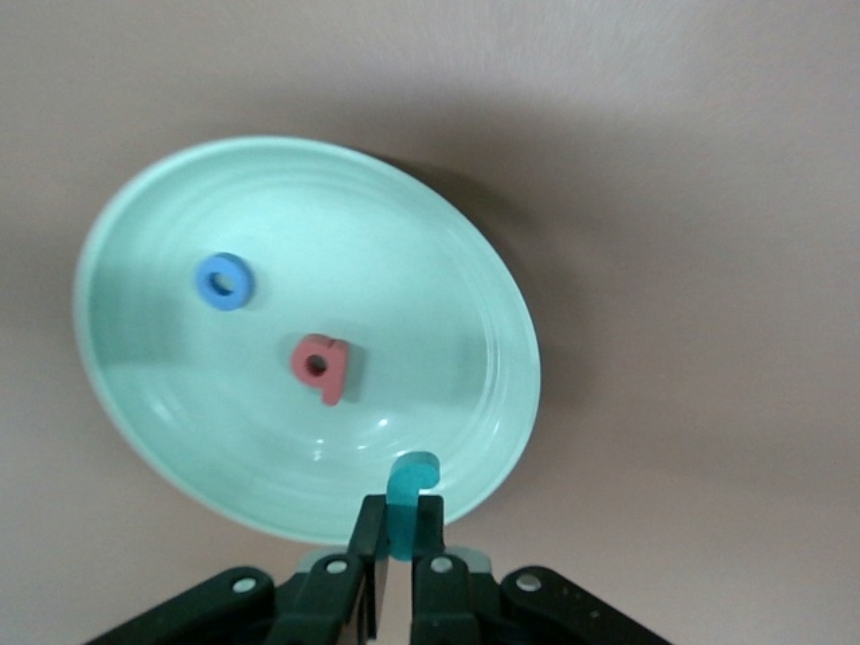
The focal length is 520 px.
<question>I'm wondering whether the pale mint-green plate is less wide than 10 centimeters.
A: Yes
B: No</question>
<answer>B</answer>
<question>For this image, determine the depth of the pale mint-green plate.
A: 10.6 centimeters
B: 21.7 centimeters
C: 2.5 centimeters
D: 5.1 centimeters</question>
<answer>B</answer>
